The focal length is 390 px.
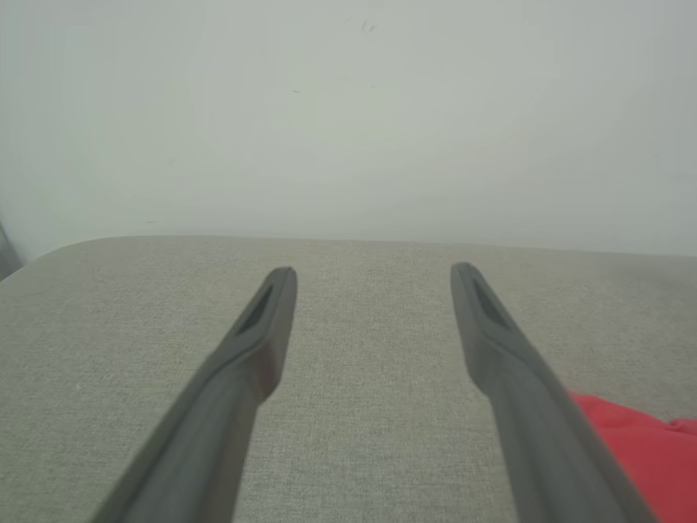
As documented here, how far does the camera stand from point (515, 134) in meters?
0.596

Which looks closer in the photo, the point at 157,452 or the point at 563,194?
the point at 157,452

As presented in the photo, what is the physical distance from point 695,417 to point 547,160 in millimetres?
462

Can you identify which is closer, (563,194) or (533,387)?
(533,387)

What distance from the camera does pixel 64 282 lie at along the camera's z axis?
441 millimetres

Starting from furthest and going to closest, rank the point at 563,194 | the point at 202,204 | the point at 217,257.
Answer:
the point at 202,204
the point at 563,194
the point at 217,257

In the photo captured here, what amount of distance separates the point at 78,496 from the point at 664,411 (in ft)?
1.277

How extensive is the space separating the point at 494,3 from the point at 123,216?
0.707m

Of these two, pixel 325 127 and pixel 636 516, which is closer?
pixel 636 516

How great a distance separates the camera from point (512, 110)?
0.578 metres

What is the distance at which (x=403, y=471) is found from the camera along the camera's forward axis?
24.1 centimetres

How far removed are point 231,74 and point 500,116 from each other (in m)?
0.418

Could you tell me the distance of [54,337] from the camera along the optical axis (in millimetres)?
356

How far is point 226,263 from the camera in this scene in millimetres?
465

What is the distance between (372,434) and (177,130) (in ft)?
1.915

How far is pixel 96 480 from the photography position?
0.802 ft

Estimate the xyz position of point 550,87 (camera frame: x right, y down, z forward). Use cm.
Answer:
(30.7, -26.8, 55.4)

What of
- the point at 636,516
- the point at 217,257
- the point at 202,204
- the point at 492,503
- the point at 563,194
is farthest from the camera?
the point at 202,204

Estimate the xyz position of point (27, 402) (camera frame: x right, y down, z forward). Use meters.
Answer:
(-0.226, 0.100, 0.295)

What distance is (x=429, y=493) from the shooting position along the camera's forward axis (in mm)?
230

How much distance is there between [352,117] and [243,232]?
0.289m

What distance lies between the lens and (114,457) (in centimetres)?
25.7

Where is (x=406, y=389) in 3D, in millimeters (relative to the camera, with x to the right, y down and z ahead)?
(44, 95, 291)
